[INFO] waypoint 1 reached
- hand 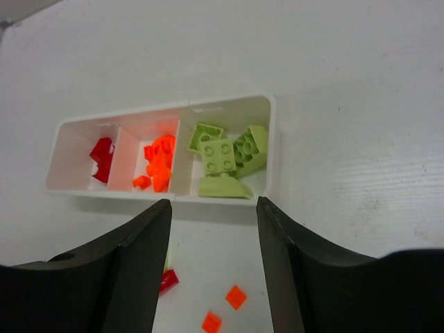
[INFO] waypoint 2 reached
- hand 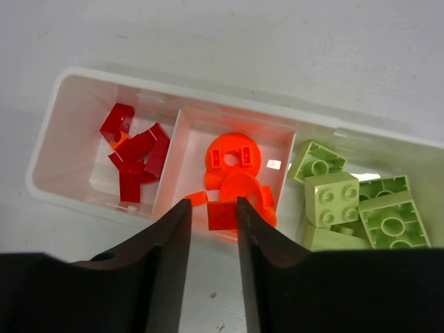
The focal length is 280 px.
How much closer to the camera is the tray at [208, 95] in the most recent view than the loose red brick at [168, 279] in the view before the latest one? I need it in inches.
4.1in

